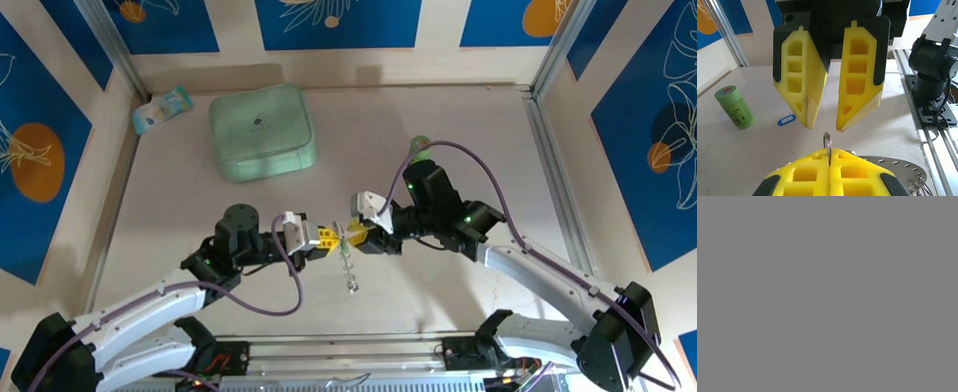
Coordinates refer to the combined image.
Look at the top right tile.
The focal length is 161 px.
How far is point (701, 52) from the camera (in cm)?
63.2
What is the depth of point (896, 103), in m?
0.41
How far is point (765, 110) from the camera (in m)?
0.47
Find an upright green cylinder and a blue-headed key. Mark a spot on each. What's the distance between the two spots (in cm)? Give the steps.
Upright green cylinder: at (735, 107), depth ≈ 37.6 cm
Blue-headed key: at (786, 120), depth ≈ 41.7 cm
Gap in the image plane ≈ 11.6 cm
Depth gap = 41.7 - 37.6 = 4.1 cm
Straight-line distance = √(gap in the image plane² + depth gap²) = √(11.6² + 4.1²) = 12.3 cm
